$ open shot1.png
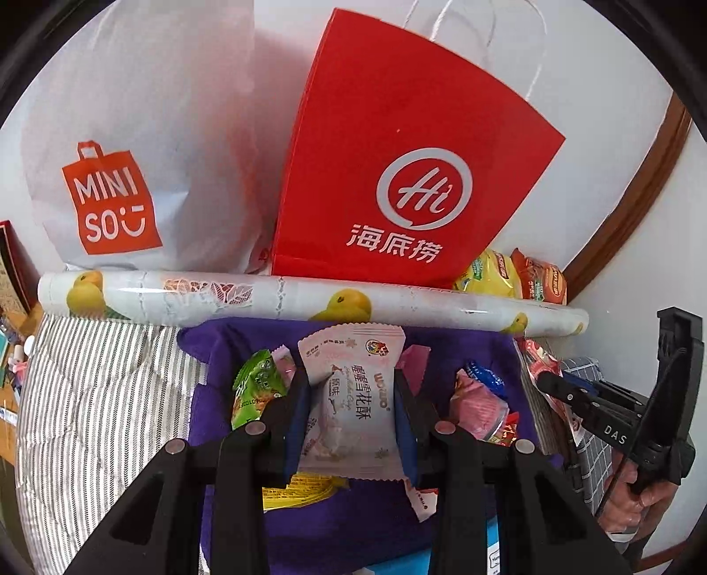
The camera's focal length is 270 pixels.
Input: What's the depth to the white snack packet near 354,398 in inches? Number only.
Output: 3.9
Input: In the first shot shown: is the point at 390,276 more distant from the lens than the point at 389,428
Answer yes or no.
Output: yes
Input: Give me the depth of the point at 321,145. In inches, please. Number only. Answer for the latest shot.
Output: 6.6
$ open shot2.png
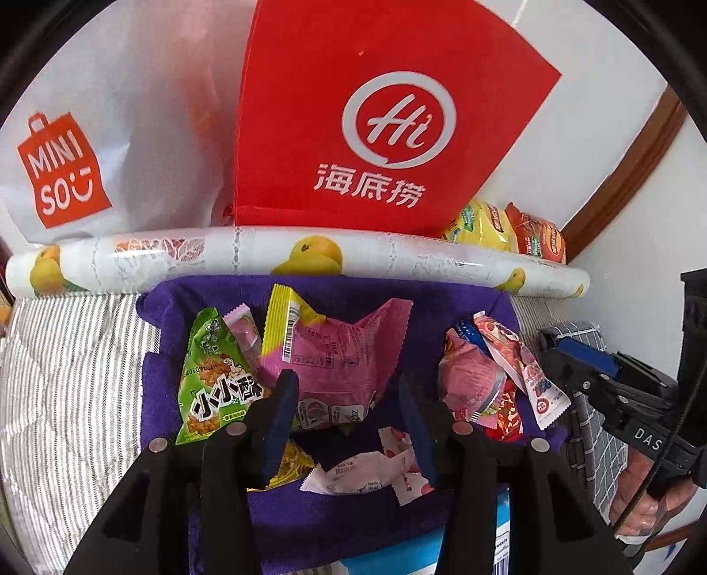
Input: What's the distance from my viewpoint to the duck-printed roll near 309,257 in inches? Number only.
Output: 7.7
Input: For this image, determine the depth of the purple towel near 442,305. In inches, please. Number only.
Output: 10.4
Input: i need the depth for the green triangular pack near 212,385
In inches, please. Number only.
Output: 5.1
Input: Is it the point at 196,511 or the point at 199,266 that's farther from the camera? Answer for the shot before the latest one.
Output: point at 199,266
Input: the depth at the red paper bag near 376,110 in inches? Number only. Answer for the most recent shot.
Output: 5.9
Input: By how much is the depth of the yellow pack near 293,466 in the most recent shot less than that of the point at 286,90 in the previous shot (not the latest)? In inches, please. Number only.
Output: 3.0
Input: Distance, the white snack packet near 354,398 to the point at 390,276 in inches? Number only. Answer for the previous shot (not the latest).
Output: 8.3
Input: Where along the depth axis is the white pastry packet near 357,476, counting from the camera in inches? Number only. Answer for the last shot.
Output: 5.6
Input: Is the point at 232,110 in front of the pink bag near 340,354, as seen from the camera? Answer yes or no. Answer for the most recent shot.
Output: no
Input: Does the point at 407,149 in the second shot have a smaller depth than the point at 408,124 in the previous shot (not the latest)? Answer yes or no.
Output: no
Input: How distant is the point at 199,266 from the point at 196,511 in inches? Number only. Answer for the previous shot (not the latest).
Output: 8.1
